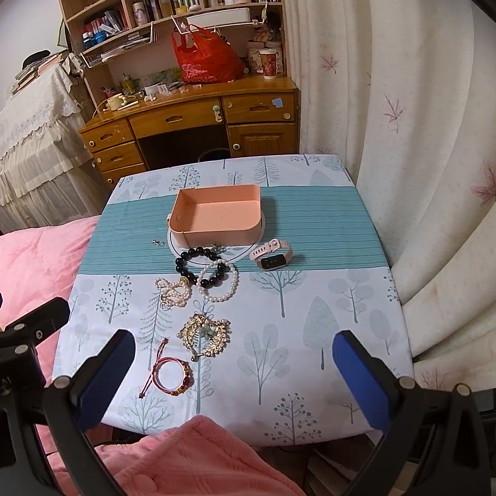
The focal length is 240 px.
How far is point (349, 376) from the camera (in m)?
0.090
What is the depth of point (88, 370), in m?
0.074
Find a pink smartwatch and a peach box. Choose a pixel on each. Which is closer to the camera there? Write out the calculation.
Pink smartwatch: pixel (272, 262), depth ~ 40.6 cm
Peach box: pixel (223, 215), depth ~ 49.8 cm
Comparison: 40.6 < 49.8
Answer: pink smartwatch
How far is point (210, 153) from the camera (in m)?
1.461
